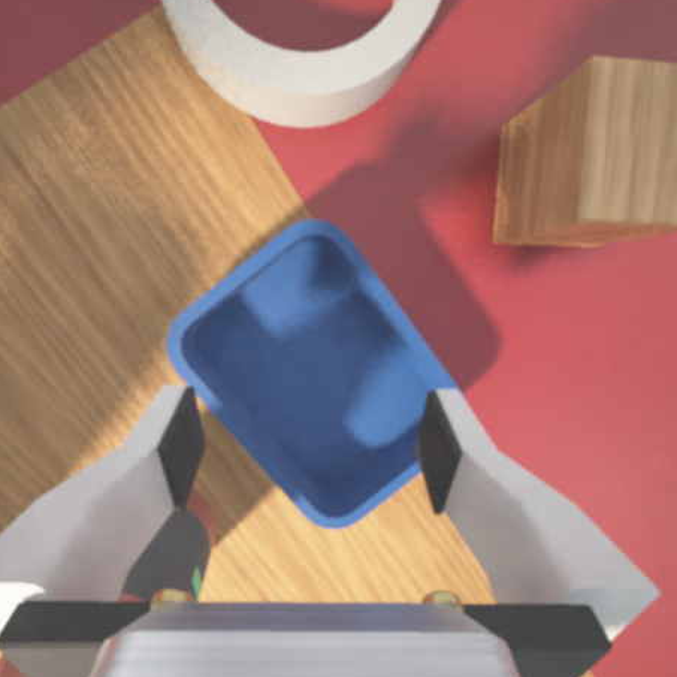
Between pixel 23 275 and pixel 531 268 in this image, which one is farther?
pixel 531 268

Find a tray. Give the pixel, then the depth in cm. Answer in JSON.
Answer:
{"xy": [313, 372], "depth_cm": 15.7}

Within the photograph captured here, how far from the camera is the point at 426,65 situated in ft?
0.510

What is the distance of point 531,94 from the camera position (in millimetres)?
164

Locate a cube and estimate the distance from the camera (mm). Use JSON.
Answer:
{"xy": [613, 154], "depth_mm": 121}

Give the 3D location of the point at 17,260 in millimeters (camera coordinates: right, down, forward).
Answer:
(-126, -30, 136)

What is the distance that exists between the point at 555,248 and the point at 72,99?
0.681 ft

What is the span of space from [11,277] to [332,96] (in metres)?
0.140

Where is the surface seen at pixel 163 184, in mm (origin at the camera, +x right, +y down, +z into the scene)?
(-70, -60, 142)

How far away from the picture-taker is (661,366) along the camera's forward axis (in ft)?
0.620

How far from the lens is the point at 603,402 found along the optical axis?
18.6cm

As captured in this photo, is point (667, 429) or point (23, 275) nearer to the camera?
point (23, 275)

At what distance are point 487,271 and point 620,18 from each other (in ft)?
0.386

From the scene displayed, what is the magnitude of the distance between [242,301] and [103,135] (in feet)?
0.266

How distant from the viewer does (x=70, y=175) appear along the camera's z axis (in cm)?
13.7

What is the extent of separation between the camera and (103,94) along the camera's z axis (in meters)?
0.136

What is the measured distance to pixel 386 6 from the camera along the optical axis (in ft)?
0.494

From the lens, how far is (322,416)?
160mm
